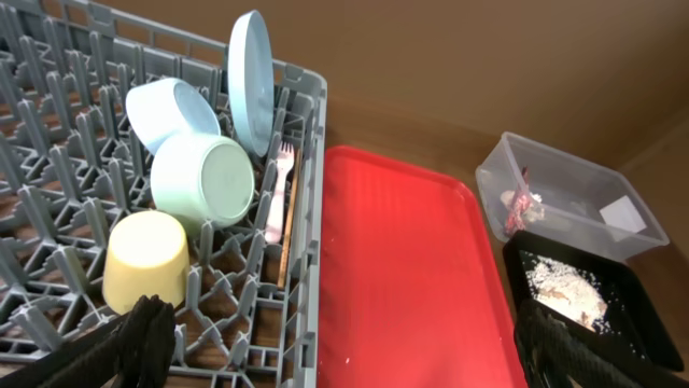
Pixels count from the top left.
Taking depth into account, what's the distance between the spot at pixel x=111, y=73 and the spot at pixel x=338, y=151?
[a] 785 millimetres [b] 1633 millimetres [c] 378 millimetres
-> [c]
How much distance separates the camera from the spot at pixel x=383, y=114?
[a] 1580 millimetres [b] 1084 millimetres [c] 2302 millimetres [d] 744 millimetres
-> [d]
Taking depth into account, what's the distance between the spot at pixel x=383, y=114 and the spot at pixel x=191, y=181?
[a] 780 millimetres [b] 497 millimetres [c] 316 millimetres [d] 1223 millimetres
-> [b]
